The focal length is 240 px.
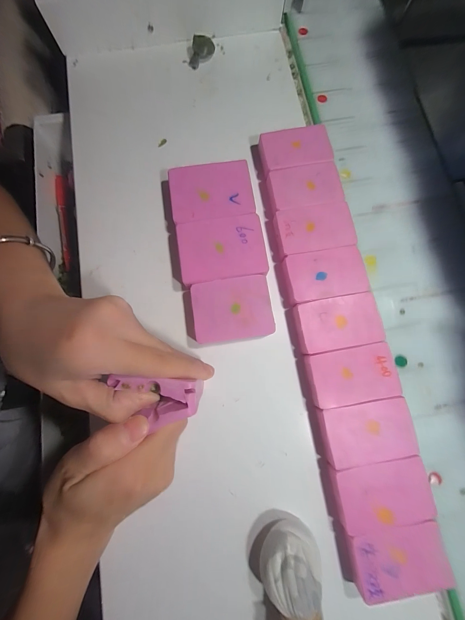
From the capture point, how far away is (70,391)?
139 millimetres

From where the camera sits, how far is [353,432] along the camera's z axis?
0.642 ft

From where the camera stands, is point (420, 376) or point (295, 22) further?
point (295, 22)

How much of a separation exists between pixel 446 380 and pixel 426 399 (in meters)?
0.024

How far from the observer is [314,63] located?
0.896 feet

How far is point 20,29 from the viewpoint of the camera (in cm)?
38.4

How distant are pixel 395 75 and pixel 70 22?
0.365m

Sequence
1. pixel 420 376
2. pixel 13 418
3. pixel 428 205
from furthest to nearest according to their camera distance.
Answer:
pixel 13 418, pixel 428 205, pixel 420 376

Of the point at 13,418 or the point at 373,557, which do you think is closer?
the point at 373,557

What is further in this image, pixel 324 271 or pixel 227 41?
pixel 227 41

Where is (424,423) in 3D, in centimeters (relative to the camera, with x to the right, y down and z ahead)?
(16.3, 9.7, 20.6)

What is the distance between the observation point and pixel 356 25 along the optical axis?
0.283 meters

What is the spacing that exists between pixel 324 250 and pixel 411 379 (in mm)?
136

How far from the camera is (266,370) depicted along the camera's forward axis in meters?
0.226

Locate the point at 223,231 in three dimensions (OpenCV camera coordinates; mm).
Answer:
(-8, -71, 221)

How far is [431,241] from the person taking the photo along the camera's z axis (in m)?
0.236

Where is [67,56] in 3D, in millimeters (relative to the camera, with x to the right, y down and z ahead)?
(-188, -288, 276)

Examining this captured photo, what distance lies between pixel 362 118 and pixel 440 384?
27.8 centimetres

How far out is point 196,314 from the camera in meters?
0.208

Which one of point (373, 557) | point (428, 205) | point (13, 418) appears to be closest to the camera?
point (373, 557)

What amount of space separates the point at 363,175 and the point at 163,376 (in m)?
0.270

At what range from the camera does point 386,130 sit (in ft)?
0.845

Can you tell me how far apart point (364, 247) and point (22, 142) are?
1.580 feet
